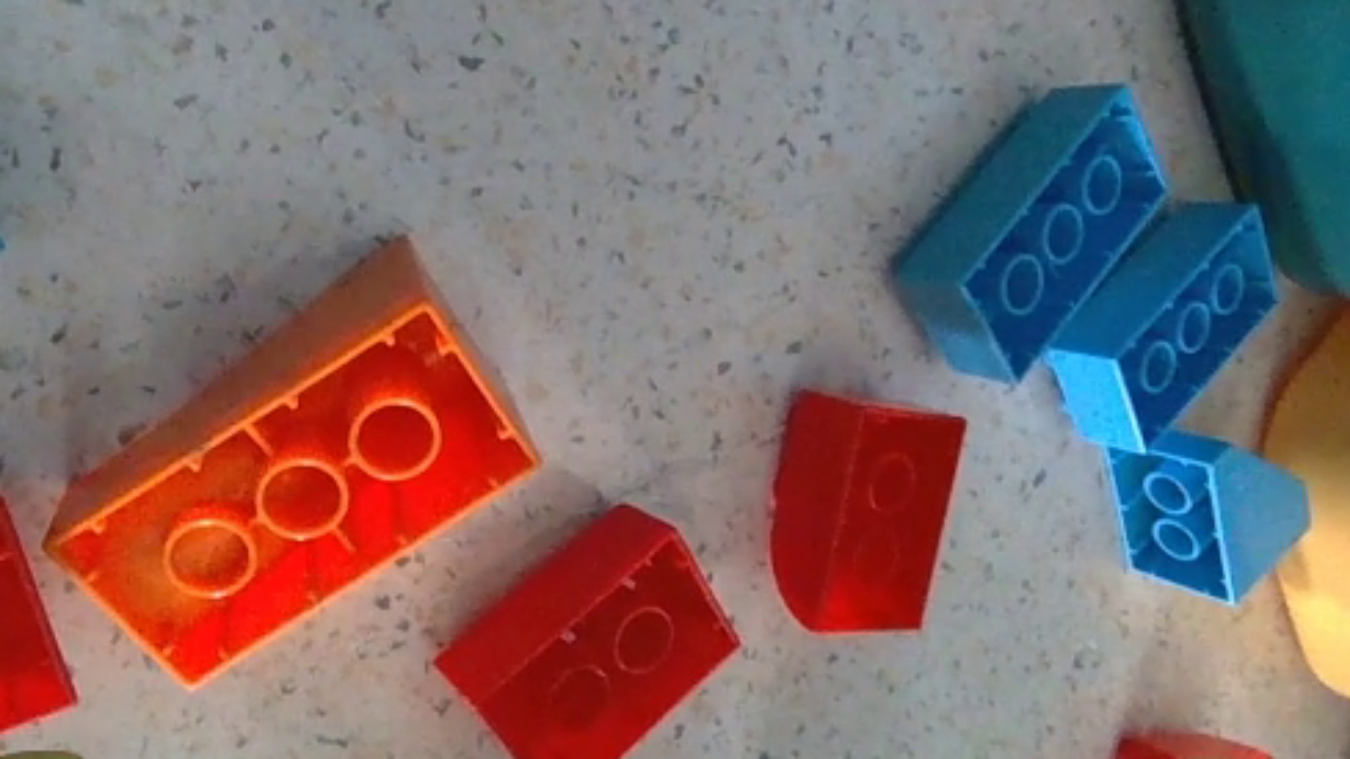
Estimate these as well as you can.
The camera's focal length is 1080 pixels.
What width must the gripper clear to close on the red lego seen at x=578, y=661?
4.7 cm
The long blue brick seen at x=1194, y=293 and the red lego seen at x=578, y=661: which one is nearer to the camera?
the red lego
